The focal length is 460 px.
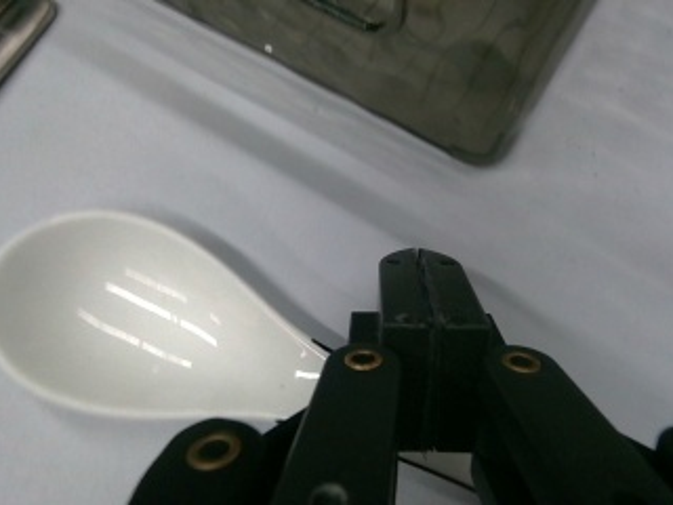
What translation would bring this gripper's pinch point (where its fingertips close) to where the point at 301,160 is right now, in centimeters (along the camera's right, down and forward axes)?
(-2.7, -3.3, 2.0)

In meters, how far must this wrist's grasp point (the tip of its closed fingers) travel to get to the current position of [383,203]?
0.03

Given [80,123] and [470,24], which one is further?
[80,123]

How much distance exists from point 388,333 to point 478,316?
1.5cm

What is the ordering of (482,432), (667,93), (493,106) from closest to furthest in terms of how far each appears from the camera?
(482,432) → (493,106) → (667,93)

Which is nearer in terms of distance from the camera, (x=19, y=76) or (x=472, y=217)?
(x=472, y=217)

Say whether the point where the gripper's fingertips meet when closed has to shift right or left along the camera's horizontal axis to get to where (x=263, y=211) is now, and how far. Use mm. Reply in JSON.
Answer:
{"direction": "left", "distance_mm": 37}

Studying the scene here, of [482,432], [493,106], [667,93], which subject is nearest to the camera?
[482,432]

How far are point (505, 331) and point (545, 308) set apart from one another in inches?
0.49

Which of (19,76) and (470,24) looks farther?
(19,76)

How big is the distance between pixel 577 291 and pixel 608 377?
2.2 cm

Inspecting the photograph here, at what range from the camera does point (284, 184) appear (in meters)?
0.13

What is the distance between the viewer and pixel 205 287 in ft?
0.33

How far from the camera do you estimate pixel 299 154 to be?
13.2 cm

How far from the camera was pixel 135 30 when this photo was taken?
151mm

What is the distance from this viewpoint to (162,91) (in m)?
0.14

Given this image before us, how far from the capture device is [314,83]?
0.14m

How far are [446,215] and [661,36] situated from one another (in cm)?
9.7

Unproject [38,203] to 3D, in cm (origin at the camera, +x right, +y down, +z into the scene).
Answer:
(-8.2, -1.4, 13.1)

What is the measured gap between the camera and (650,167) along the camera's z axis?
12.5cm

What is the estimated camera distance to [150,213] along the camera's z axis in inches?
5.06

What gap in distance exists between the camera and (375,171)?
12.9 centimetres

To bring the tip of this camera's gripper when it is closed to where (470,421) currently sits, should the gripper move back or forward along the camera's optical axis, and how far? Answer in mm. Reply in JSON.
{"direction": "back", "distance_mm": 38}

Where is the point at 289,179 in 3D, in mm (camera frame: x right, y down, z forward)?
(-13, -20, 130)

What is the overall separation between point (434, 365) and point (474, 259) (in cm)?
5.3

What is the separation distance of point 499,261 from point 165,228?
0.293ft

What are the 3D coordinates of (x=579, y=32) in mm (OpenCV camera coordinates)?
(79, -71, 142)
